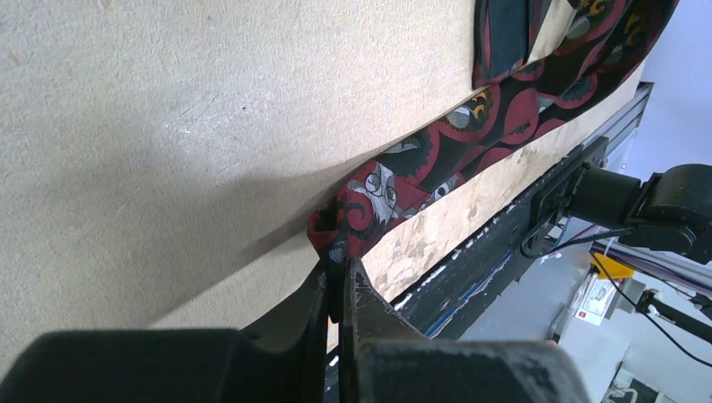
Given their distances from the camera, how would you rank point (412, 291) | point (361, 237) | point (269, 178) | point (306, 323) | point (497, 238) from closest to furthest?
point (306, 323)
point (269, 178)
point (361, 237)
point (412, 291)
point (497, 238)

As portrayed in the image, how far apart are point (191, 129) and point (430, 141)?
0.126 meters

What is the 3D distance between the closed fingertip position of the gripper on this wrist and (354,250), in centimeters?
1.0

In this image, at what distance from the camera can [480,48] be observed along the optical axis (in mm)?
205

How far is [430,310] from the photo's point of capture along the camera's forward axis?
29.1 centimetres

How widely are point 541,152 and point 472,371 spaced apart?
0.364m

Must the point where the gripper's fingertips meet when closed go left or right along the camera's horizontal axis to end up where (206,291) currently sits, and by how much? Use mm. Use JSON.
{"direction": "left", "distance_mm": 54}

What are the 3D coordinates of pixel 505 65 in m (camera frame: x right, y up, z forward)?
(0.091, 0.089, 0.227)

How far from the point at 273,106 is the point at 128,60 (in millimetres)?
47

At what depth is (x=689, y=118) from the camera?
55.3cm

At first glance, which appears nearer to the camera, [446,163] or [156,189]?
[156,189]

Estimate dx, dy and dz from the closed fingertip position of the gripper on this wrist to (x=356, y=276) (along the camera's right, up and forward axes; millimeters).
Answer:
(6, 1, -27)

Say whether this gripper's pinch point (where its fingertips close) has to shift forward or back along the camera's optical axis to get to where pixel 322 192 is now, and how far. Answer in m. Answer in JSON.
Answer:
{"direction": "forward", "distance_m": 0.019}

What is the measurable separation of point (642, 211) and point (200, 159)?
0.412 metres

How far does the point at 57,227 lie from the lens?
0.100 metres

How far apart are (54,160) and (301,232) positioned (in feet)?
0.304

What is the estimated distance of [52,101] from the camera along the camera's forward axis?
9.0 centimetres

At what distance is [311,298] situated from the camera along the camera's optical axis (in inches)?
3.93

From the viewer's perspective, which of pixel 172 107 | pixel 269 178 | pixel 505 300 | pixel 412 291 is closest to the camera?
pixel 172 107

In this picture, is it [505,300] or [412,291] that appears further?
[505,300]

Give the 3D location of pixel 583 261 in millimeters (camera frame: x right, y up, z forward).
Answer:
(437, -111, 705)

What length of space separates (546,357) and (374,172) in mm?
149

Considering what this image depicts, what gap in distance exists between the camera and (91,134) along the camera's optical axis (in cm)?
9.8

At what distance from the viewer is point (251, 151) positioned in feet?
0.439

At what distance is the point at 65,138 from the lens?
9.4 cm

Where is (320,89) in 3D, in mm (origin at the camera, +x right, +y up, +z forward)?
(-17, 46, 145)

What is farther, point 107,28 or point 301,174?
point 301,174
